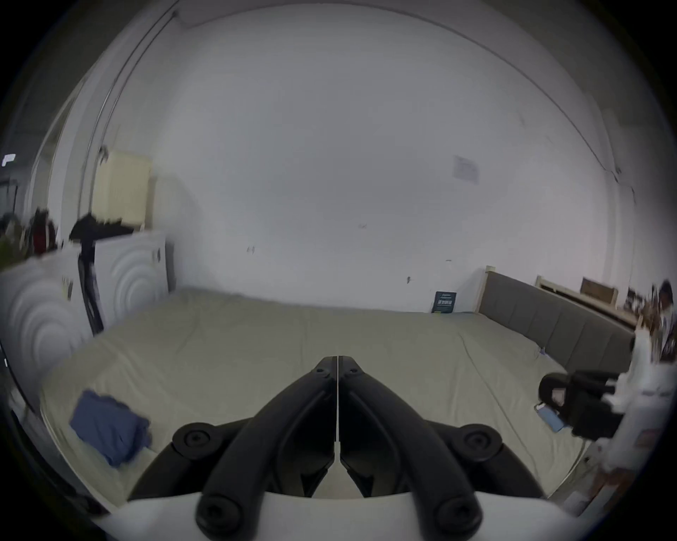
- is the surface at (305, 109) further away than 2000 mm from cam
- nope
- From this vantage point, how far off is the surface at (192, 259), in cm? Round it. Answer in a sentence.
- The surface at (192, 259) lies at roughly 110 cm from the camera.
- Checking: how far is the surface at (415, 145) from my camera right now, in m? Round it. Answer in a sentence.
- From where the picture was taken, the surface at (415, 145) is about 1.06 m away.
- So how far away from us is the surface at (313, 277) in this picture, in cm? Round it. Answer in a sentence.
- The z-distance from the camera to the surface at (313, 277) is 117 cm.
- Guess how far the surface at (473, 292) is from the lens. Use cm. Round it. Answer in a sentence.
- Along the camera's viewing axis, the surface at (473, 292) is 127 cm out.
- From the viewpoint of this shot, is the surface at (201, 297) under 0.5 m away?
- nope
